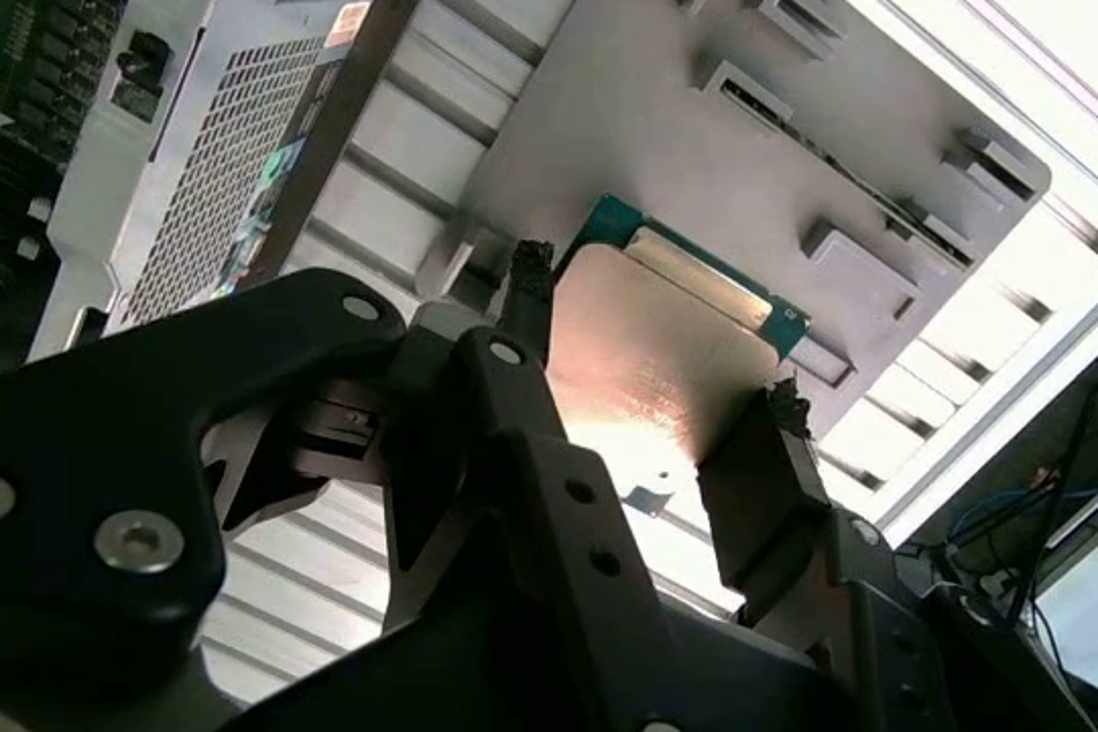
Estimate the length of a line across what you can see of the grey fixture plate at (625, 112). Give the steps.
Real size ~ 21.6 cm
Opposite edges: (533, 78), (934, 314)
Size in pixels = sqrt((934 - 533)**2 + (314 - 78)**2) = 465 px
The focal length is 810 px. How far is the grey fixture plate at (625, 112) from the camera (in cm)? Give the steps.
Distance = focal length * real size / size in pixels = 810 * 21.6 / 465 = 37.6 cm
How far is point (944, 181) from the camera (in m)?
0.356
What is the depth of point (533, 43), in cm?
33.9
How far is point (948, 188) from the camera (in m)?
0.357
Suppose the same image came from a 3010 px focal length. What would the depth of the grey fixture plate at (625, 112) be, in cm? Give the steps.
Distance = focal length * real size / size in pixels = 3010 * 21.6 / 465 = 139.8 cm
